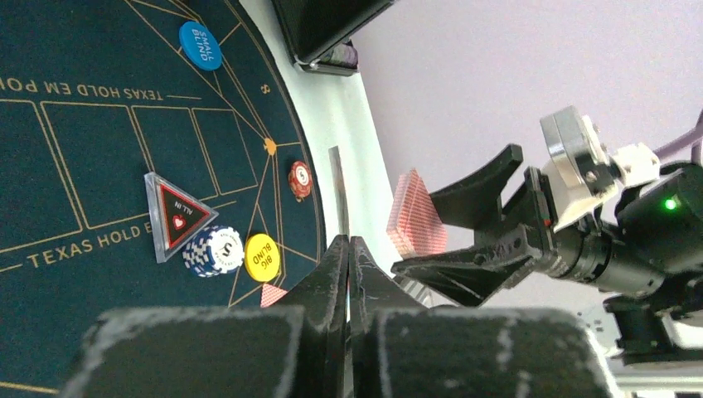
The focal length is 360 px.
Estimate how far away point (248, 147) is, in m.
0.407
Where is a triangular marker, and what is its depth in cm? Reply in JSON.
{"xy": [179, 215], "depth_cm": 29.4}
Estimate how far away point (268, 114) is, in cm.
45.5
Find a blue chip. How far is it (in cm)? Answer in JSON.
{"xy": [198, 43], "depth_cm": 36.5}
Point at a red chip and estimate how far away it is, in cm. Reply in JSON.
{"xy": [298, 176], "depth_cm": 46.9}
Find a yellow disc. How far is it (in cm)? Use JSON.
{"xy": [262, 256], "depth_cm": 37.7}
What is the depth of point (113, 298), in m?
0.244
